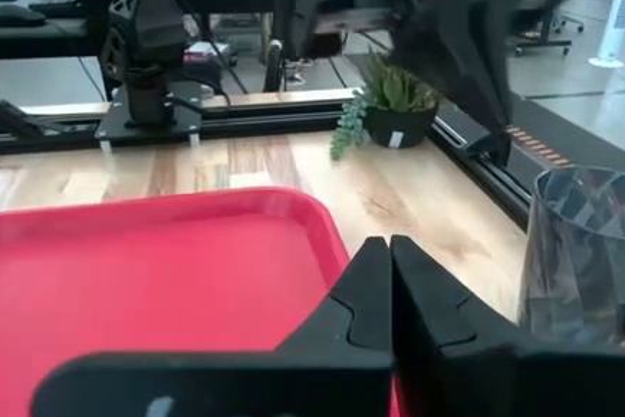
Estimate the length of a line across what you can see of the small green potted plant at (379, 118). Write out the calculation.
True span ≈ 10.6 cm
Endpoints: (348, 102), (422, 140)
Span in the image = √((422 − 348)² + (140 − 102)²) = 83 px
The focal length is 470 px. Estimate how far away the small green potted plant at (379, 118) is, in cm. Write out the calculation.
Distance from the camera = focal length × true span ÷ span in the image = 470 × 10.6 ÷ 83 = 60.0 cm
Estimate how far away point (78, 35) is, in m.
0.88
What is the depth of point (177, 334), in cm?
31.7
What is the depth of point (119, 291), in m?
0.35
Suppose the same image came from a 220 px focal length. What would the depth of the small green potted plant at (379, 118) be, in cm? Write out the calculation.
Distance from the camera = focal length × true span ÷ span in the image = 220 × 10.6 ÷ 83 = 28.1 cm
